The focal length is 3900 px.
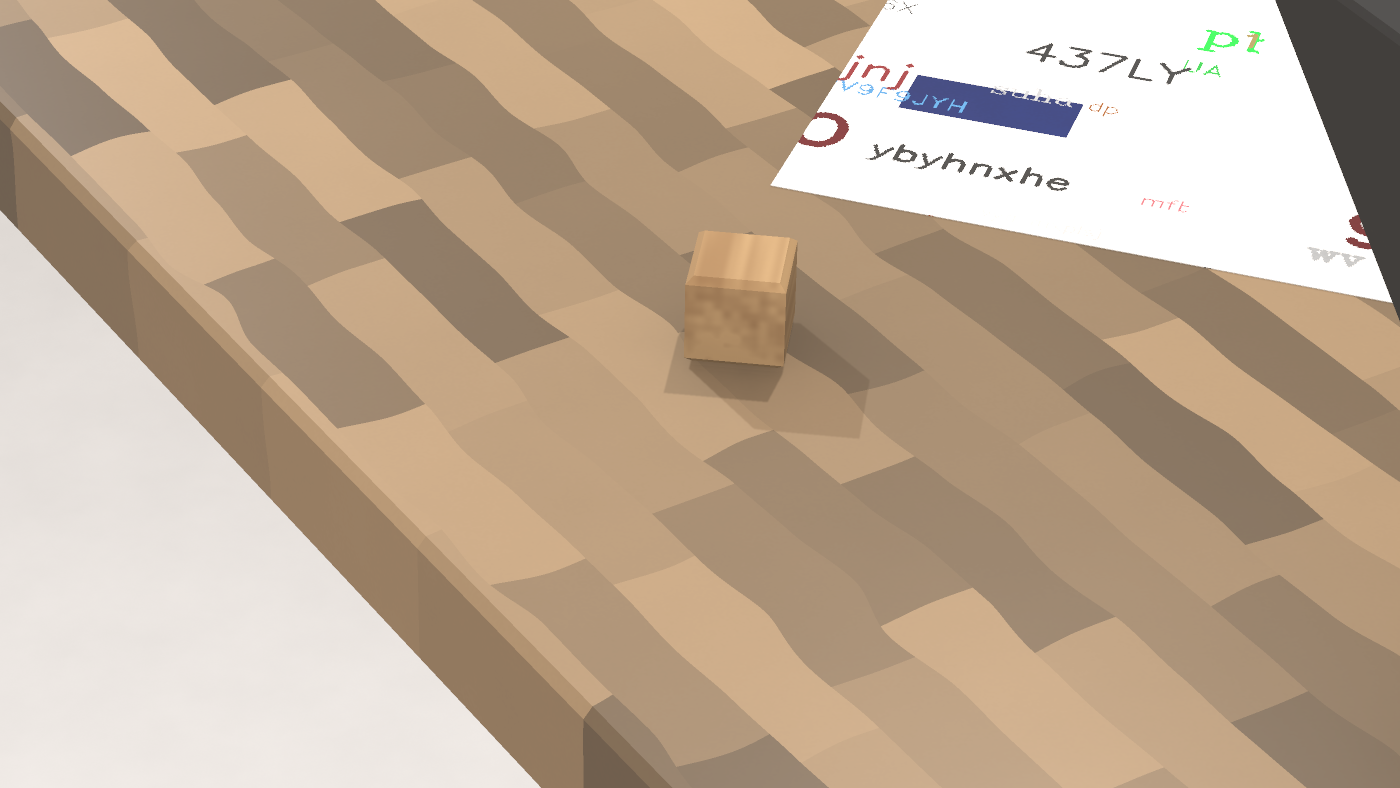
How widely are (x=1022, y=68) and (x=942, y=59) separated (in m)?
0.018

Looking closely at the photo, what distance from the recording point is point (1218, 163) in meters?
0.845

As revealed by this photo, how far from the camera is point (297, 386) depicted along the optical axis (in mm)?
767

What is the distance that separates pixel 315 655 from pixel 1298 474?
1.407m

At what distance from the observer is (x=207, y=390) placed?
0.796m

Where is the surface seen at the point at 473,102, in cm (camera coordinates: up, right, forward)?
(6.4, -5.0, 86.2)

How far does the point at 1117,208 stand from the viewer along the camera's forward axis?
82.9cm

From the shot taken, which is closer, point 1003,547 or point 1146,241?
point 1003,547

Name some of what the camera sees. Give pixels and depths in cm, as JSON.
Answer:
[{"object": "block", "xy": [740, 299], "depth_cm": 76.6}]

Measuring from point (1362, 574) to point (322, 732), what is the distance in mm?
1381

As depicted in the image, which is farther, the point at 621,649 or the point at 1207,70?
the point at 1207,70

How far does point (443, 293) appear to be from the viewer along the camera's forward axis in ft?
2.613

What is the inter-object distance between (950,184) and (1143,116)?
0.054 meters

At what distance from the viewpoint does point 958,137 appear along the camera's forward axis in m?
0.852

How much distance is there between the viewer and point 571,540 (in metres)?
0.726

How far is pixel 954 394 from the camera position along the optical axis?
2.524ft

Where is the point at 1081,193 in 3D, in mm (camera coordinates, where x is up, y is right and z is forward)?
(43, 82, 834)

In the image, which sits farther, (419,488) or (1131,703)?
(419,488)
